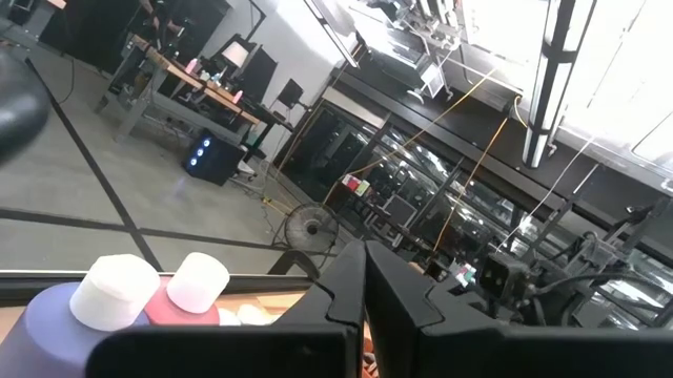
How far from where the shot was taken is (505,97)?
3829 mm

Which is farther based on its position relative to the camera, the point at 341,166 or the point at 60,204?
the point at 341,166

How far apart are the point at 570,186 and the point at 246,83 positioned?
11.951 feet

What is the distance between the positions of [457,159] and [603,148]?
1439 millimetres

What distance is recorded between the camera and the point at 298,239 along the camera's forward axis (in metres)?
3.28

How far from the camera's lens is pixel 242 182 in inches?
162.55

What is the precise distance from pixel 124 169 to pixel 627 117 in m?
4.10

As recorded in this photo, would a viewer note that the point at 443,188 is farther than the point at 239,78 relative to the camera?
Yes

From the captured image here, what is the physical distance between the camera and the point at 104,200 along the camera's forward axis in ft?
6.68

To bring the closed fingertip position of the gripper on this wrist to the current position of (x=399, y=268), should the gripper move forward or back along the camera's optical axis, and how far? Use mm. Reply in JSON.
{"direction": "back", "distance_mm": 26}

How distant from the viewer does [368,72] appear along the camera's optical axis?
490.6 centimetres

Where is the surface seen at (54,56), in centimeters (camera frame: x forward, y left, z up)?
(357.2, 301.5, 144.4)

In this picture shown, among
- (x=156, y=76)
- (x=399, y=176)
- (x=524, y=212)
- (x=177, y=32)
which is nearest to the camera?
(x=156, y=76)

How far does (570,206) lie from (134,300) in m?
4.28

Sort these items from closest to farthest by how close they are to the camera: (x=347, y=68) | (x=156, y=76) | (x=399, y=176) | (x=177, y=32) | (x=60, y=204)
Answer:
(x=60, y=204) → (x=156, y=76) → (x=177, y=32) → (x=399, y=176) → (x=347, y=68)

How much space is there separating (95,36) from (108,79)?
0.43m

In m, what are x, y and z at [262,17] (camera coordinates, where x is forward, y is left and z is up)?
(3.983, 0.898, 2.060)

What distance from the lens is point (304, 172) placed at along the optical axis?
492.5 centimetres

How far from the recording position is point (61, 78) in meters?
3.22

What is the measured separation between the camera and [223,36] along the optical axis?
381.6 centimetres

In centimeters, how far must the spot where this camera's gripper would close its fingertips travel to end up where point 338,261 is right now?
2.5

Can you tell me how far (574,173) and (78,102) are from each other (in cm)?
498.5

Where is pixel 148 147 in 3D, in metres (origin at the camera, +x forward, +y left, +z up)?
(3.202, 1.795, 0.423)

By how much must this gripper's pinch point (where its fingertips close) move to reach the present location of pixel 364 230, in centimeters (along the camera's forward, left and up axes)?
(415.1, -30.9, -45.8)

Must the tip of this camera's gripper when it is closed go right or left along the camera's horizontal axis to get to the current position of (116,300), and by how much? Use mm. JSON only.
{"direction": "left", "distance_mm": 99}

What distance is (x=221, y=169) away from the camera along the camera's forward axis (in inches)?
138.52

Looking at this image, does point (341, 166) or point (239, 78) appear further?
point (341, 166)
